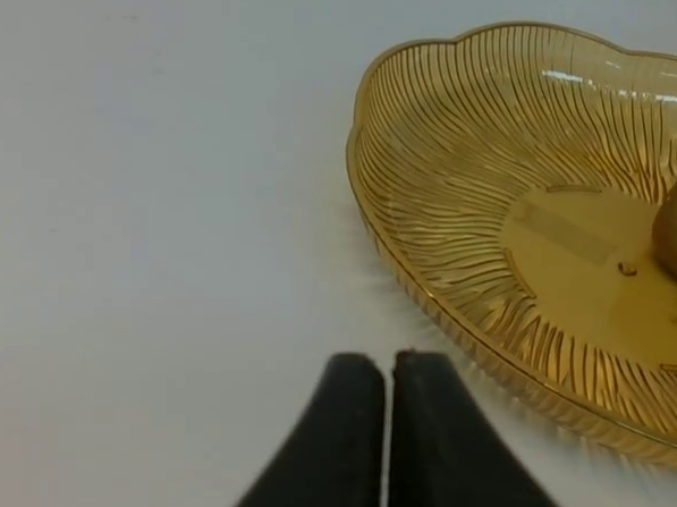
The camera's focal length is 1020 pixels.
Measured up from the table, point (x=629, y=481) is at 0.0 cm.
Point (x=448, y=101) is 2.4 cm above the table.
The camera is 24.7 cm above the table.
